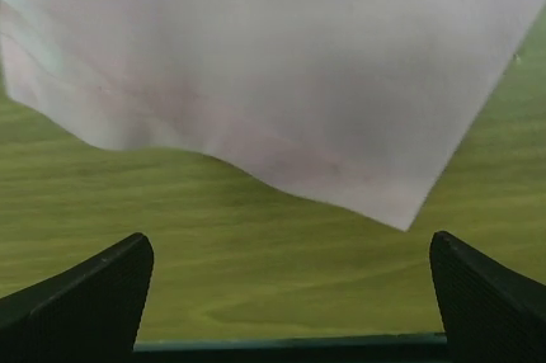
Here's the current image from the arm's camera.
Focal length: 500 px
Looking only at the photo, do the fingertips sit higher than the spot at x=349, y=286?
Yep.
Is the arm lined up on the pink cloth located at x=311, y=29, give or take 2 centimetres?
Nope
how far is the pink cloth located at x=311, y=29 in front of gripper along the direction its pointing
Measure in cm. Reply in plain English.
Projected onto the approach axis, the distance from the fingertips to the pink cloth located at x=311, y=29 comes to 4.9 centimetres.
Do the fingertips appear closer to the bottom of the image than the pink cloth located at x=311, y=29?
Yep.
